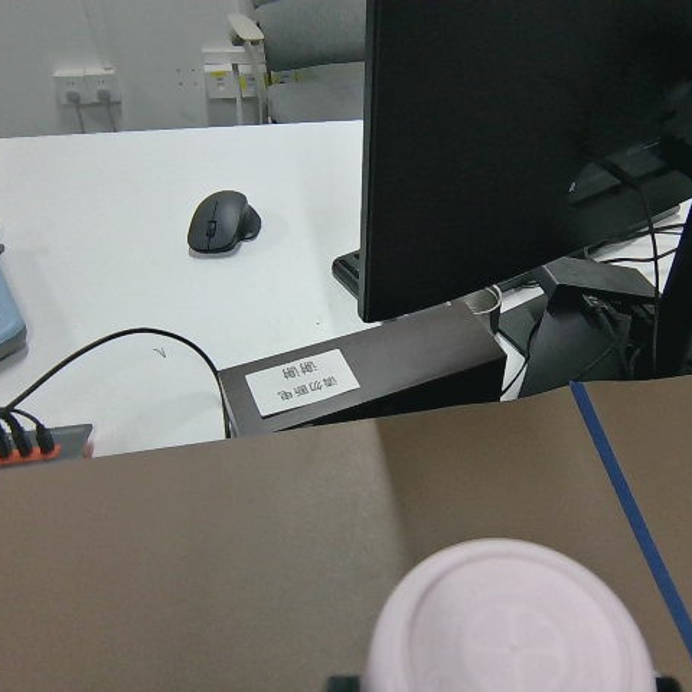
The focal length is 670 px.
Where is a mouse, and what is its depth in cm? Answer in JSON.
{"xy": [225, 219], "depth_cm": 76.2}
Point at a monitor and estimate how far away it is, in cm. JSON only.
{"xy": [532, 126], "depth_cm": 43.8}
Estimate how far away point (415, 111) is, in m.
0.380
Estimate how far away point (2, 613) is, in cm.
35.1
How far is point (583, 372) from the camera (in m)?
0.595
